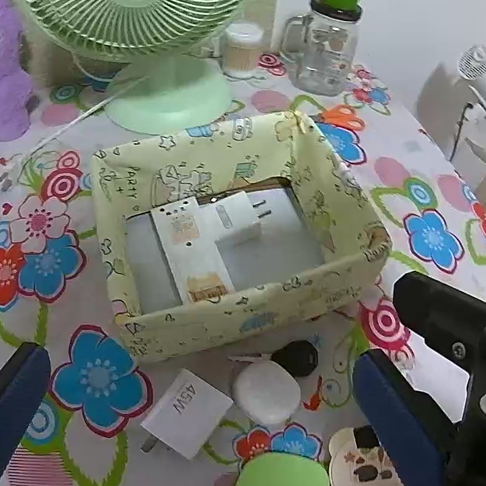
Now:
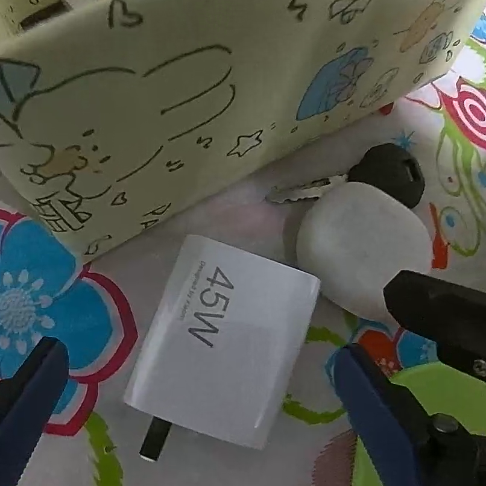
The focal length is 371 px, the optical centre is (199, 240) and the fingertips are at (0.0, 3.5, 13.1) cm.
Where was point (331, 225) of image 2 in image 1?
[249, 378]
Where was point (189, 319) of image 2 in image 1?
[174, 401]
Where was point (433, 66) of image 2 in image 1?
[339, 301]
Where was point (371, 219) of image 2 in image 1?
[269, 381]
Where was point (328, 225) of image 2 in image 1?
[248, 378]
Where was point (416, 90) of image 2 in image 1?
[339, 309]
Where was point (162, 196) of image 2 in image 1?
[176, 351]
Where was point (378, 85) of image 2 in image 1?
[293, 316]
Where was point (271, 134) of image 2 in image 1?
[228, 336]
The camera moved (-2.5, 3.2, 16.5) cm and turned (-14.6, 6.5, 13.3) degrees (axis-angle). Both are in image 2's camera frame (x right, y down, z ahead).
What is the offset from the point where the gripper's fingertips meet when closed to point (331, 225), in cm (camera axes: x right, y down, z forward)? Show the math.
Same point in image 1: (249, 378)
Lens distortion: small
Without the rotation = (249, 378) rotated by (14.6, -6.5, -13.3) degrees = (223, 268)
Parallax in x = 223 − 331 = -108 px
Pixels from centre = 223 − 199 = 24 px
Depth = (focal length × move right − pixels from centre × move ahead) / parallax = (371 × (-2.5) − 24 × 16.5) / (-108) = (-927.5 − 396) / (-108) = -1323.5 / (-108) = 12.3 cm
Right of the camera ≈ 4.6 cm
Down from the camera ≈ -0.5 cm
From the fingertips = (right, down, depth) − fingertips = (4.6, -0.5, 12.3) − (0.0, 3.5, 13.1) = (4.6, -4.0, -0.8) cm
Between the fingers? no
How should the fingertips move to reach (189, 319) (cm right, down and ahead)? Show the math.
Same point in image 1: (174, 401)
Lens distortion: significant, but it mostly cancels in the depth
Without the rotation = (174, 401) rotated by (14.6, -6.5, -13.3) degrees = (160, 305)
Parallax in x = 160 − 189 = -29 px
Pixels from centre = 160 − 199 = -39 px
Depth = (focal length × move right − pixels from centre × move ahead) / parallax = (371 × (-2.5) − (-39) × 16.5) / (-29) = (-927.5 − (-643.5)) / (-29) = -284 / (-29) = 9.8 cm
Right of the camera = (x − centre x) × depth / focal length = (189 − 199) × 9.8 / 371 = -0.3 cm
Down from the camera = (y − centre y) × depth / focal length = (319 − 240) × 9.8 / 371 = 2.1 cm
From the fingertips = (right, down, depth) − fingertips = (-0.3, 2.1, 9.8) − (0.0, 3.5, 13.1) = (-0.3, -1.4, -3.3) cm
Between the fingers? no
